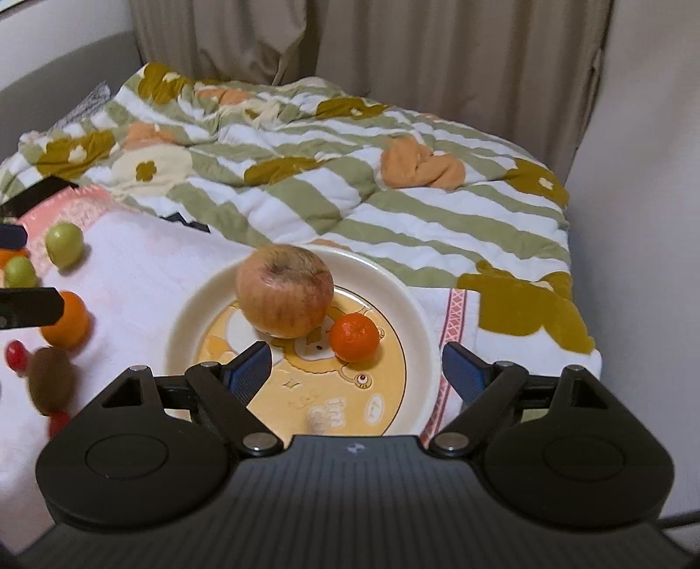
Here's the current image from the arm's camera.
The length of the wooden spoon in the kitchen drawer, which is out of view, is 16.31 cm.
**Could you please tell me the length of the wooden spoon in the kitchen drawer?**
It is 16.31 cm.

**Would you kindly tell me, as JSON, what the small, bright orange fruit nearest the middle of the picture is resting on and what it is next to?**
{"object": "small orange fruit", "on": "round plate", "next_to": "larger reddish-yellow fruit"}

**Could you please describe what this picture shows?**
A black gripper is held over a table where a round plate holds an apple-like fruit and a small orange fruit, with more fruit to the left and a bed with a striped, floral cover behind.

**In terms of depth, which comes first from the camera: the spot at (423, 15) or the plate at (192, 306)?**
That's the plate at (192, 306).

